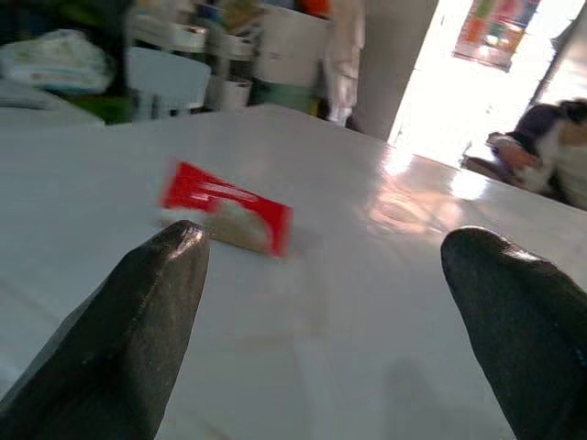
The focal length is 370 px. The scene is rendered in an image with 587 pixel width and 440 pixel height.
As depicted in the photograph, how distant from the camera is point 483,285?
8.3cm

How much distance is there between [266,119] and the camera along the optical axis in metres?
0.759

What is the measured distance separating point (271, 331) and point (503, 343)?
0.587 ft

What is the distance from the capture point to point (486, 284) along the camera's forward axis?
3.22 inches

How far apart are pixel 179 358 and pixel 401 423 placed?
0.164 meters

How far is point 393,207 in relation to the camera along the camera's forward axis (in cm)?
48.5

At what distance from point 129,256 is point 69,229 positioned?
9.49 inches

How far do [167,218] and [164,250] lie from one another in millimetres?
243

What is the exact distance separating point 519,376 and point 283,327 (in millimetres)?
185

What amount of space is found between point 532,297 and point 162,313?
2.71 inches

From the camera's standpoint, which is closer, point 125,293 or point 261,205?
point 125,293

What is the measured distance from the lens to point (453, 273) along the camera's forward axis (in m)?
0.098

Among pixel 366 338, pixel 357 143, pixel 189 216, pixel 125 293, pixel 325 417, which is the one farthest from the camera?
pixel 357 143

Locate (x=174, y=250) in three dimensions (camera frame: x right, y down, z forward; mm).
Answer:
(-26, 8, 81)

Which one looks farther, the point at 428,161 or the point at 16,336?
the point at 428,161

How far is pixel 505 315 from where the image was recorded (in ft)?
0.244

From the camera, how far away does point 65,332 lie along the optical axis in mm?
63

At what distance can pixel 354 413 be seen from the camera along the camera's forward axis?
199 millimetres

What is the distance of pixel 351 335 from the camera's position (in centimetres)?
25.2

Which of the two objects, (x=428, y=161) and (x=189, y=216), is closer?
(x=189, y=216)

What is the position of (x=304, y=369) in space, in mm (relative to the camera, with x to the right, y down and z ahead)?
(8, 92, 217)

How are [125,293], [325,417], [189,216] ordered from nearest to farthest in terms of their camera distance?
1. [125,293]
2. [325,417]
3. [189,216]

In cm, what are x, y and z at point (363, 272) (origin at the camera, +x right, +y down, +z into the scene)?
(6.2, 5.2, 32.4)
